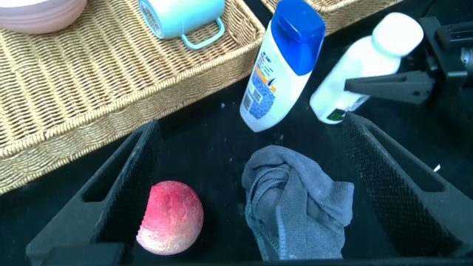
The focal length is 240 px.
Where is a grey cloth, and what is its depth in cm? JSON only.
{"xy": [298, 209], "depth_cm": 22.2}
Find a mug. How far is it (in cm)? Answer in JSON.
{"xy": [174, 17], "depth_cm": 30.4}
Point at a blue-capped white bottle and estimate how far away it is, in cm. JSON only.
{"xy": [288, 55], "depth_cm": 19.7}
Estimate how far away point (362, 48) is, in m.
0.246
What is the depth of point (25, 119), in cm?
27.2
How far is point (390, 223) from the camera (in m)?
0.085
